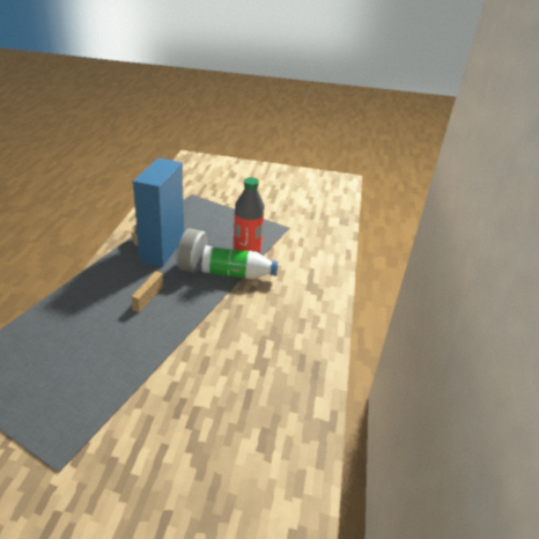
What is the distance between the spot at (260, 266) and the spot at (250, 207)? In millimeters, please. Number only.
116
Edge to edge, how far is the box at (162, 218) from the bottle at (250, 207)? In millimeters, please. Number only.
117
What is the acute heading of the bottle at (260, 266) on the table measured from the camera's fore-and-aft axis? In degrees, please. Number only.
87
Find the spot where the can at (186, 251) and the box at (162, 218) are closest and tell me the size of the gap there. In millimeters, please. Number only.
38
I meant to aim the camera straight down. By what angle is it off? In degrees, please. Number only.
52
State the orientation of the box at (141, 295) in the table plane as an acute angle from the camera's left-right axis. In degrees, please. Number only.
69
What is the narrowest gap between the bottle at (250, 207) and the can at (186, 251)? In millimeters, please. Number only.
55
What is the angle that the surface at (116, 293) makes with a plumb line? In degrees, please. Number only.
90
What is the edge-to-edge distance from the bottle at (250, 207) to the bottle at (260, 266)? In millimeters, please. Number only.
12
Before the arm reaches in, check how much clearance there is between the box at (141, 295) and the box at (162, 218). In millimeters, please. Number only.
55
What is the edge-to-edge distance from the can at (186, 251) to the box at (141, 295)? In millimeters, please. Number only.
38
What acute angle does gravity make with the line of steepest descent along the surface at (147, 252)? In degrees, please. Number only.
0
